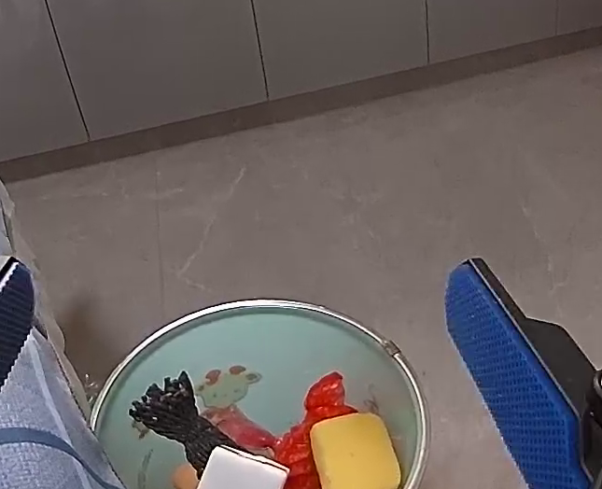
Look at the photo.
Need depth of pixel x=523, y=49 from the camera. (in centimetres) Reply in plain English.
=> Somewhere near 139.0 cm.
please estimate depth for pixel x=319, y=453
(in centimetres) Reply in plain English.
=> 39.8 cm.
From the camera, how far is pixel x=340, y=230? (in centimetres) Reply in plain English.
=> It's roughly 107.8 cm from the lens.
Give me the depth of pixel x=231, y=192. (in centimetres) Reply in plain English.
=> Depth: 119.2 cm.
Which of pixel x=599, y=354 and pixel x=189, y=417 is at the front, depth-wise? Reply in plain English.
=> Pixel x=189, y=417, it seems.
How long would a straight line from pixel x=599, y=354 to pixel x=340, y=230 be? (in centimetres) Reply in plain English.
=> Best guess: 52.3 cm.
